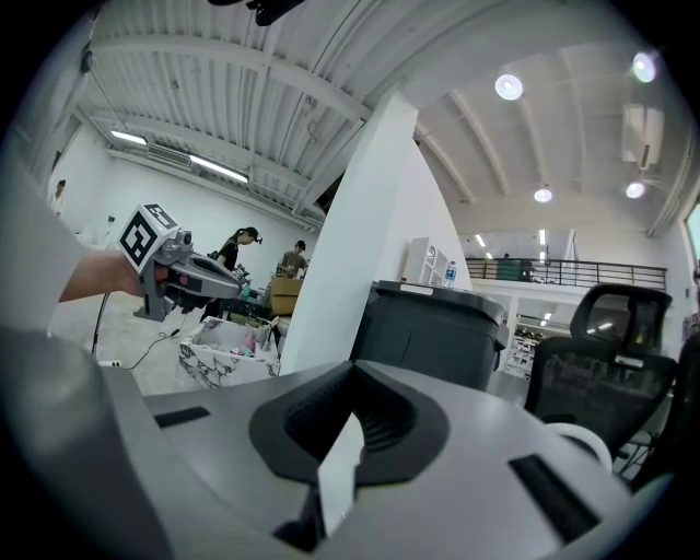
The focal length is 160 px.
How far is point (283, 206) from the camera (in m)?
3.514
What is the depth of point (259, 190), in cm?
313.5
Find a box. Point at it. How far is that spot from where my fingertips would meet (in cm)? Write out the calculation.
Where the fingertips would meet: pixel (343, 356), depth ~ 10.7 cm
Box: pixel (286, 290), depth ~ 180.9 cm
Ahead = object depth - fingertip depth = 180.9 - 10.7 = 170.2 cm
Right of the fingertips ~ -76.8 cm
Down from the fingertips ~ 7.8 cm
Total distance = sqrt(ahead**2 + right**2 + down**2) = sqrt(170.2**2 + (-76.8)**2 + 7.8**2) = 186.9 cm
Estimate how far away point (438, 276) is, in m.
2.091
